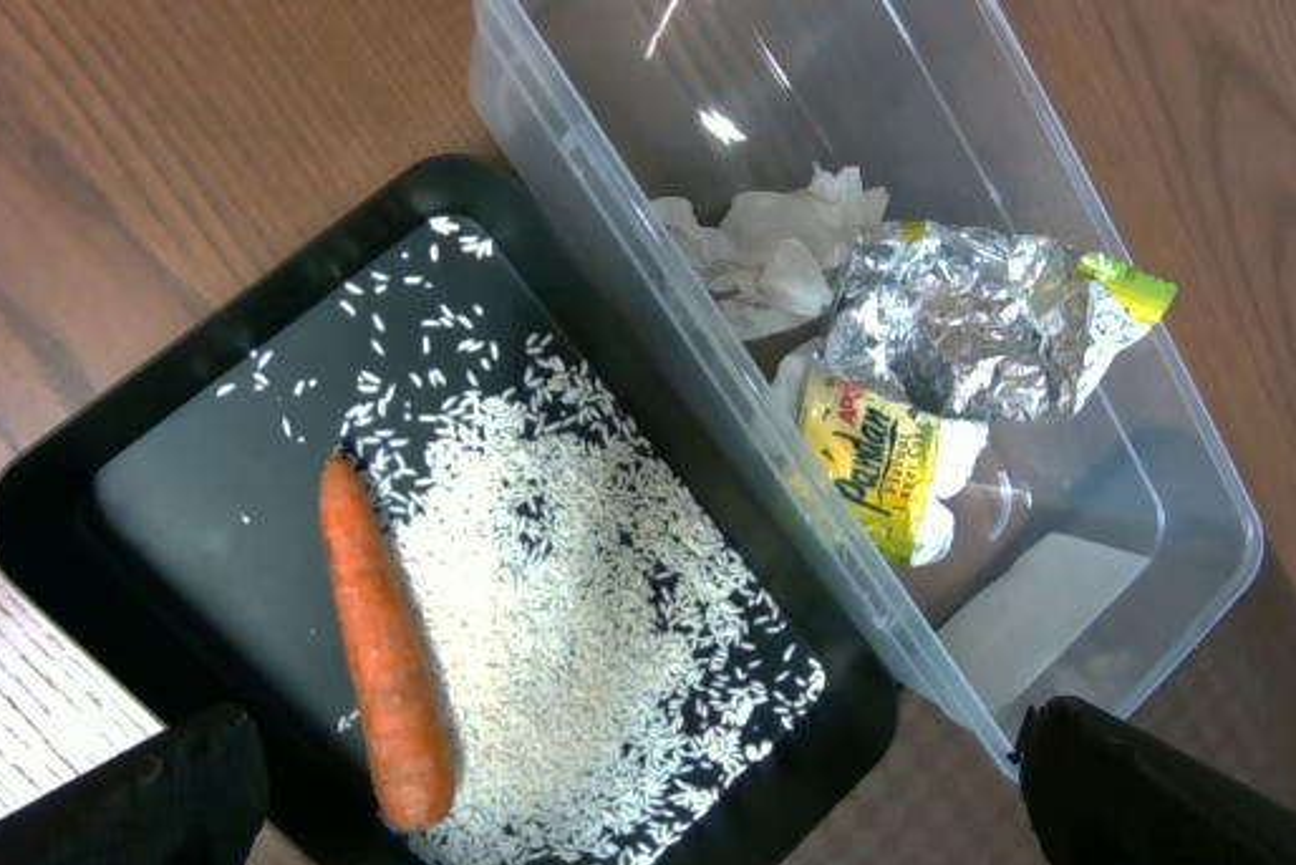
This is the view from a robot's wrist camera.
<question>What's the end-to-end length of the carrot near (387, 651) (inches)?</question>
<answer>Approx. 5 in</answer>
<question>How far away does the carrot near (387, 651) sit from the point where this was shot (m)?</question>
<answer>Approx. 0.27 m</answer>
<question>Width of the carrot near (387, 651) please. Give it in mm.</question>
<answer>Approx. 24 mm</answer>
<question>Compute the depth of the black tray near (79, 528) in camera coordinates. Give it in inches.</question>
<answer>Approx. 10 in</answer>
